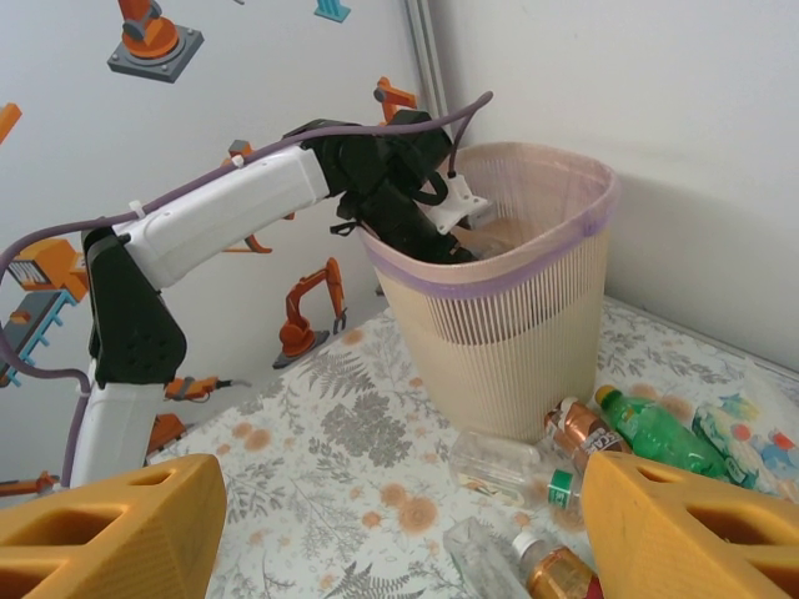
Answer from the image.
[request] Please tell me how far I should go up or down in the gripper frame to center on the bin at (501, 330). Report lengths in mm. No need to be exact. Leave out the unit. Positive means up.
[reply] -169
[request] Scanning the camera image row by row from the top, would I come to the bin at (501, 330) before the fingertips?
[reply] yes
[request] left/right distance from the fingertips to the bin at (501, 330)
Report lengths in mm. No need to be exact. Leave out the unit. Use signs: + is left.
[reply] -98
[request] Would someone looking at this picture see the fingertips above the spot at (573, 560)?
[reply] yes
